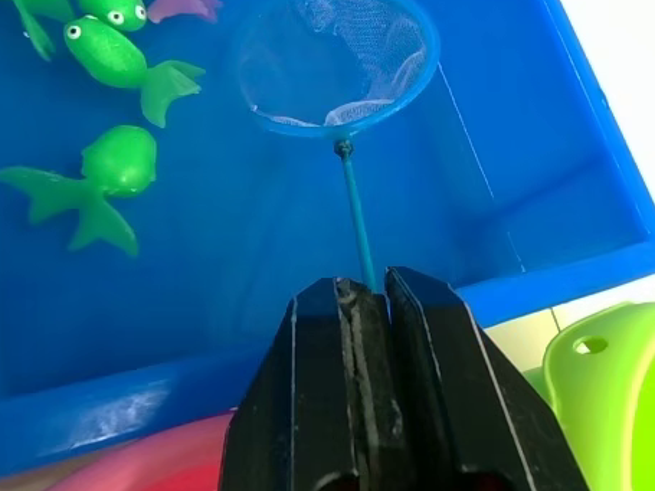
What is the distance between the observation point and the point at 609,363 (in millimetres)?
128

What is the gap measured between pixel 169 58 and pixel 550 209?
0.142 m

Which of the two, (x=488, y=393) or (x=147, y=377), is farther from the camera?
(x=147, y=377)

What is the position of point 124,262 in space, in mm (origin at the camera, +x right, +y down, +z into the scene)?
(-58, 5, 163)

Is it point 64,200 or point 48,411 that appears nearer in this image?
point 48,411

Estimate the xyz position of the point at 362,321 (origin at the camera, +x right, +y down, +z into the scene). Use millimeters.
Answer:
(5, 10, 77)

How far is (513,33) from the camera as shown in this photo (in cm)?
20.4

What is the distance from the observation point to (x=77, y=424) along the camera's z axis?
0.092m

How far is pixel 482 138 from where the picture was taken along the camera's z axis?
0.219 meters

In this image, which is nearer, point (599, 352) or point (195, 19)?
point (599, 352)

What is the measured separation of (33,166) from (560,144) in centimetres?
16.6

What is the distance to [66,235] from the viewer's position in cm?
15.8

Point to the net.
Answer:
[347, 46]

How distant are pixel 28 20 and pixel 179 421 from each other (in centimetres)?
14.2

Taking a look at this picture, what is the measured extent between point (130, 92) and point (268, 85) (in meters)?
0.045

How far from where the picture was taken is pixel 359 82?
7.29 inches

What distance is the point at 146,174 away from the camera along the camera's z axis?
0.169 meters

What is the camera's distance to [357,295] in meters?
0.083
